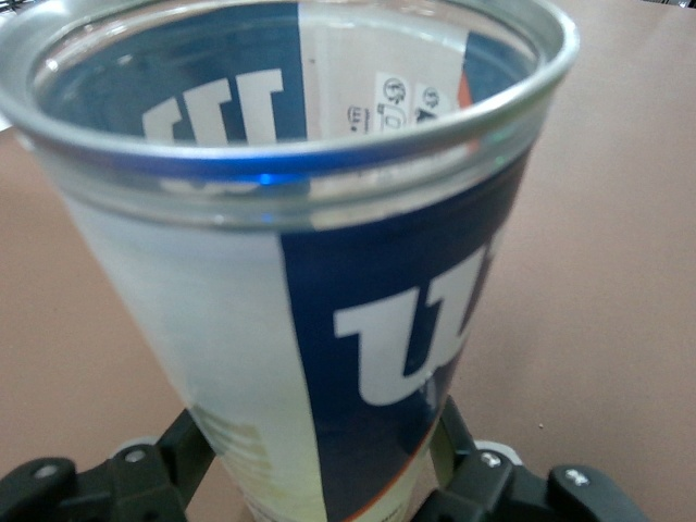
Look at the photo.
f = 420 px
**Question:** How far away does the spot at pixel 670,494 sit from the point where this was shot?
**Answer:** 21.1 cm

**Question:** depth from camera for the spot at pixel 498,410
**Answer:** 24.0 cm

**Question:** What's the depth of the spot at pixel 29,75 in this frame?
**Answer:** 9.2 cm

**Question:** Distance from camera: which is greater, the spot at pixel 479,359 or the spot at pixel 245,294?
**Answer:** The spot at pixel 479,359

